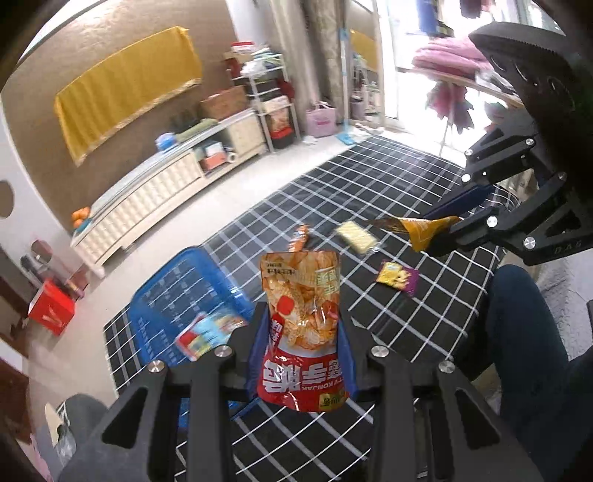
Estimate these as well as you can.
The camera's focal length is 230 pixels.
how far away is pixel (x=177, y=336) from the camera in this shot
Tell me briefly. About 13 in.
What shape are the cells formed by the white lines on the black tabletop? Square
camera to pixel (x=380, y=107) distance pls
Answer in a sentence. The depth is 61 in.
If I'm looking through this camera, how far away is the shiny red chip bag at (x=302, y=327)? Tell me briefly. 4 in from the camera.
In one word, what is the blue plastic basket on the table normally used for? Storage
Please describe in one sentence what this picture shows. A black gripper is holding a red and orange snack pouch above a black table with a white grid pattern, on which a blue basket and several small packages rest, in a furnished room.
